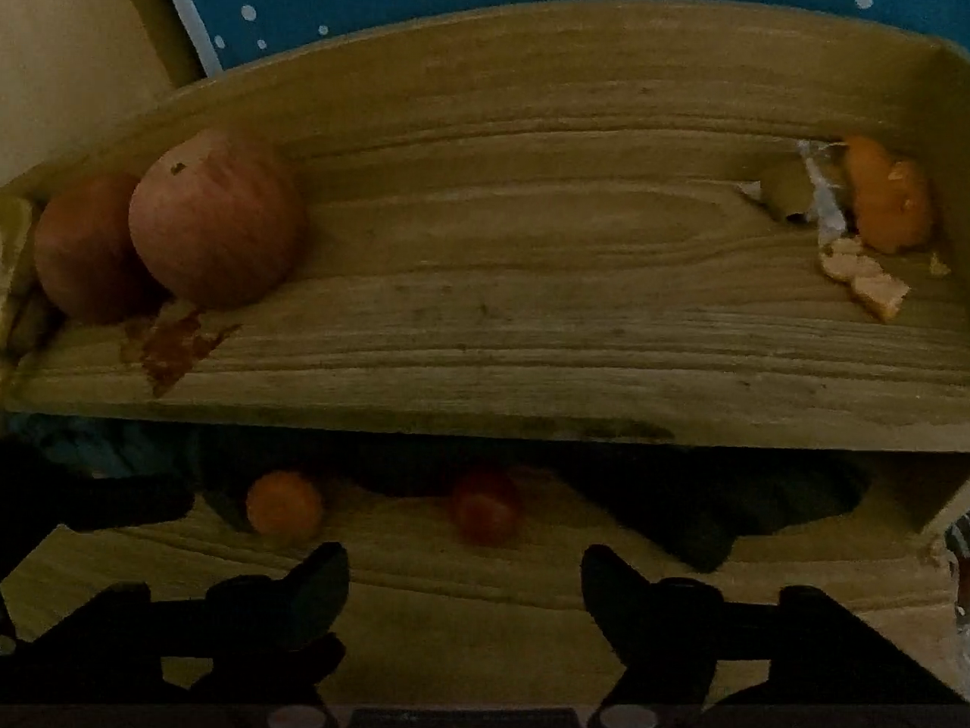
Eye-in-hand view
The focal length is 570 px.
Does the small red fruit at x=485, y=517 have a width smaller than 3.8 centimeters?
=> Yes.
What displacement of the small red fruit at x=485, y=517, in camera-frame left/right, up/down and forward/back, would make it coincide with the dried stain at x=169, y=346? Give it in centimetres.
=> 11.9 centimeters to the left, 6.0 centimeters up, 1.1 centimeters forward.
